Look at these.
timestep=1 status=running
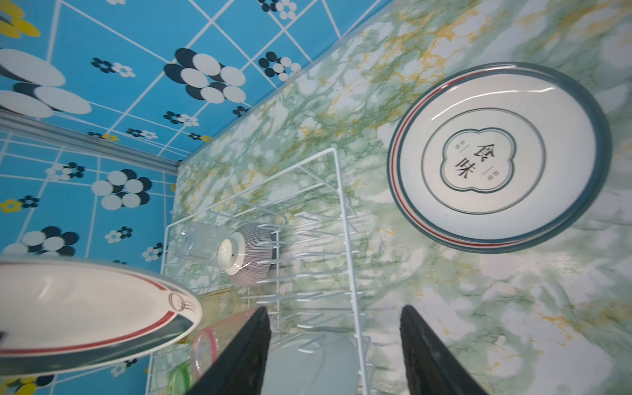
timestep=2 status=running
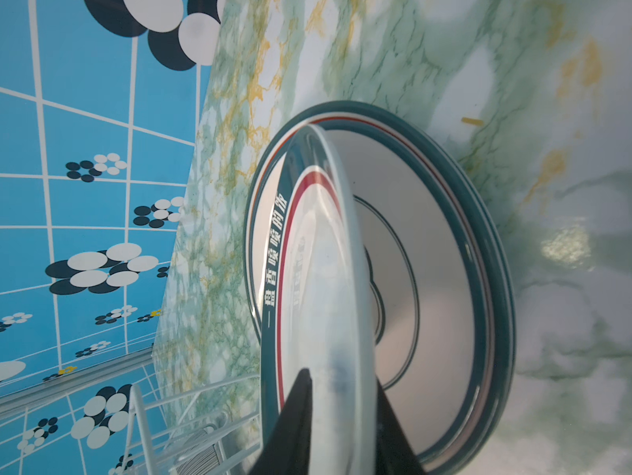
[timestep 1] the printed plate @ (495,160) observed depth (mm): 241
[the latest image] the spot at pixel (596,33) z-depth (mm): 82
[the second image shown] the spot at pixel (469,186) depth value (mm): 92
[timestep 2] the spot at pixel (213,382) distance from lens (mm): 422
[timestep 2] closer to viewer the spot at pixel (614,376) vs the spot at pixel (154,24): spot at pixel (614,376)
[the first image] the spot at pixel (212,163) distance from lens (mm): 665
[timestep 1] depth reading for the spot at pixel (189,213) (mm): 692
